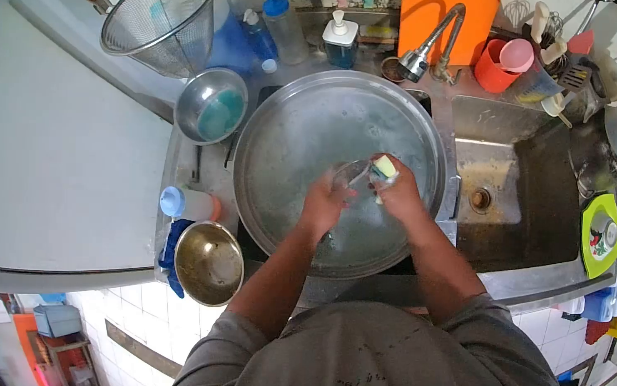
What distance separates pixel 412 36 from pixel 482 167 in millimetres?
582

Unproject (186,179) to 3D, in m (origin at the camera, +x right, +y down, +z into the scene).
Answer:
(-0.334, -0.031, 0.640)

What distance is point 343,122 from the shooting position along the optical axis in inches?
23.36

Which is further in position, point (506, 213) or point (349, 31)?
point (506, 213)

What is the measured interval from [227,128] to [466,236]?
0.83m

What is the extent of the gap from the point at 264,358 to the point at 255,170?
44.1cm

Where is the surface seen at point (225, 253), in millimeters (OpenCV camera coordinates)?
(-205, 150, 594)

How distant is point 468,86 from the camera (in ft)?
1.81

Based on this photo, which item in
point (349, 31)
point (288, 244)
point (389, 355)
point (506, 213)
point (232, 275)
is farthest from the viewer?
point (506, 213)

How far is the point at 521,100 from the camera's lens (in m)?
0.49

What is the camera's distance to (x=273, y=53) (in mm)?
638

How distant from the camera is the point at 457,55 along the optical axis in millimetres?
566

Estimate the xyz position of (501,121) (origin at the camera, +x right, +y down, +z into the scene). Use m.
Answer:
(0.628, -0.227, 0.633)

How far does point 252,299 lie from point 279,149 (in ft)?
1.18

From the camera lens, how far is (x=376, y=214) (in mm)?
550

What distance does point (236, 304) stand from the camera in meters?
0.37

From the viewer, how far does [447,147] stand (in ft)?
1.76

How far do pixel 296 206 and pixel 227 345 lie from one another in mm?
349

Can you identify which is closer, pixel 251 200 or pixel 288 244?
pixel 288 244

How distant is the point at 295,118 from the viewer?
60.8 centimetres

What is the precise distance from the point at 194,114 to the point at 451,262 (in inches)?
27.04

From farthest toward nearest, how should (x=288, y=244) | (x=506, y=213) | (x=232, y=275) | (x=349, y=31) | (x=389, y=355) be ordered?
(x=506, y=213)
(x=232, y=275)
(x=349, y=31)
(x=288, y=244)
(x=389, y=355)
